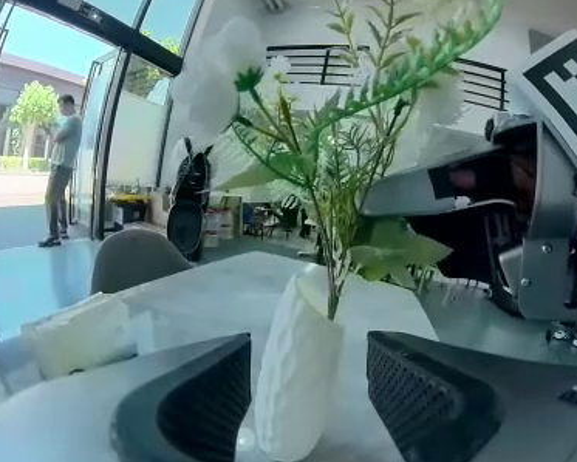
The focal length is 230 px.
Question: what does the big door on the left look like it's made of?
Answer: It looks like glass panels in a dark metal frame.

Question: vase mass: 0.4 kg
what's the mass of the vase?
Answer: The vase's mass is 0.4 kg.

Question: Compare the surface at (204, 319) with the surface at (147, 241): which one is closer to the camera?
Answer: Weighing the surface at (204, 319) against the surface at (147, 241) for camera distance, the nearer is the surface at (204, 319).

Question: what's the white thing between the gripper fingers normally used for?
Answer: holding flowers

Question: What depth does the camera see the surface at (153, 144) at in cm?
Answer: From the lens, the surface at (153, 144) is about 320.4 cm away.

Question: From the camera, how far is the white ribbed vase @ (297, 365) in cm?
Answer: The range from the camera to the white ribbed vase @ (297, 365) is 15.8 cm.

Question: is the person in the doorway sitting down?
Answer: no, standing

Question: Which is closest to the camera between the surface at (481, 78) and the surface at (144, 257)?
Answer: Of the surface at (481, 78) and the surface at (144, 257), nearest the camera position is the surface at (144, 257).

